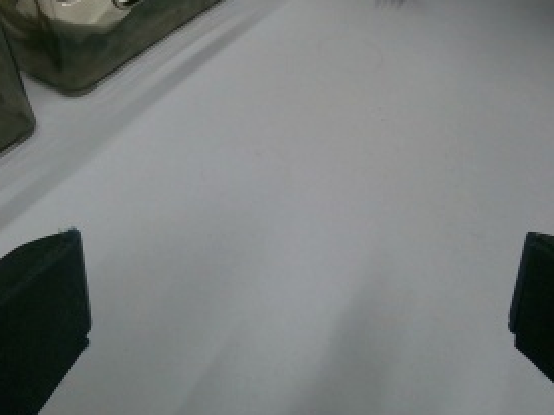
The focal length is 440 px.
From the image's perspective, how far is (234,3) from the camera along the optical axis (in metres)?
0.292

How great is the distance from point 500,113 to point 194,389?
8.55 inches

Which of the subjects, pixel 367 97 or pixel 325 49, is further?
pixel 325 49

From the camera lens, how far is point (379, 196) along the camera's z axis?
19.5 cm

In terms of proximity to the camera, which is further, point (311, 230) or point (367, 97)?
point (367, 97)

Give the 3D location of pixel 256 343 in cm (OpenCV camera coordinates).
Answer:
(-0.7, 4.5, 14.4)

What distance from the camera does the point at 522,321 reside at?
8.1cm

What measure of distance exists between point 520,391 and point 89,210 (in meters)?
0.168

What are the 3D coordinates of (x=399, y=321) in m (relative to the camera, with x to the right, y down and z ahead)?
(0.044, 0.041, 0.156)

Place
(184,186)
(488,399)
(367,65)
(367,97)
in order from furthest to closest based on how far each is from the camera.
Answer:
(367,65)
(367,97)
(184,186)
(488,399)

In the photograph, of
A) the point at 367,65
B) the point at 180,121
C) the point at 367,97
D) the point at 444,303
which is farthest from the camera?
the point at 367,65

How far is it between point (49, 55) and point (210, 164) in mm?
91

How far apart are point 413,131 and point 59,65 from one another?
0.176 m

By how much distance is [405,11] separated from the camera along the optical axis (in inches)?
12.33

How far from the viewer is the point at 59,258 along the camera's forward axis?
0.250 feet

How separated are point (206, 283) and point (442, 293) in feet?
0.291

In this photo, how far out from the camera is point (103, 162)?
7.40 inches

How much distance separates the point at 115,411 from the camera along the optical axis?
125mm

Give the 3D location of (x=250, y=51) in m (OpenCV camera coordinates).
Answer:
(-0.016, -0.092, 0.257)

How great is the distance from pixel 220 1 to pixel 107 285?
211 millimetres

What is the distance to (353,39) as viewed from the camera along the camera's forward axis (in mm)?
280

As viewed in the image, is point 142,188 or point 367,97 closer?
point 142,188

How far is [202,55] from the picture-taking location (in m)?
0.249
